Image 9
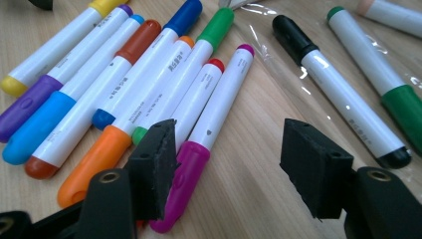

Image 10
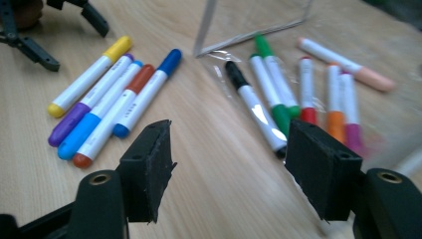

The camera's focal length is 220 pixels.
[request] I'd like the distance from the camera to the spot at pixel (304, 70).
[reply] It's about 0.265 m away.
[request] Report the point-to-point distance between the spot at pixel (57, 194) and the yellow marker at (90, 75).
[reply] It comes to 0.129 m.
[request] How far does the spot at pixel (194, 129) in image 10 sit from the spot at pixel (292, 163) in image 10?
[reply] Looks like 0.140 m.
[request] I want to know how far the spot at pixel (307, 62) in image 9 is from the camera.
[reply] 0.155 m from the camera.
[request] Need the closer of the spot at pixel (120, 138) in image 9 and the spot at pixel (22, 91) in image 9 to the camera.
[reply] It looks like the spot at pixel (120, 138) in image 9 is nearer.
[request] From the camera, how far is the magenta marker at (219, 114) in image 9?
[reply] About 0.130 m.
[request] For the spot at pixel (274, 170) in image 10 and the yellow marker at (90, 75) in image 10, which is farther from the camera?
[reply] The yellow marker at (90, 75) in image 10, it's more distant.
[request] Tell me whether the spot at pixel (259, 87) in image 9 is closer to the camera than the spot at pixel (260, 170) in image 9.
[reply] No.
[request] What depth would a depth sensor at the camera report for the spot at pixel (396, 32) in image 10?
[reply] About 0.354 m.
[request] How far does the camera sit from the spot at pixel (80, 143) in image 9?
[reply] Looks like 0.135 m.
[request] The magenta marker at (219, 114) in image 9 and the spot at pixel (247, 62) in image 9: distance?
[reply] 0.048 m
